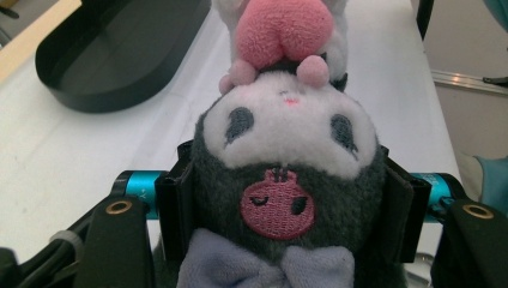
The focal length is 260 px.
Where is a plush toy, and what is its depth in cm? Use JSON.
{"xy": [286, 33], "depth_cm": 6.7}
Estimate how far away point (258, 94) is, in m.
0.066
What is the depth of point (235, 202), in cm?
6.1
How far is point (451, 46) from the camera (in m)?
1.299
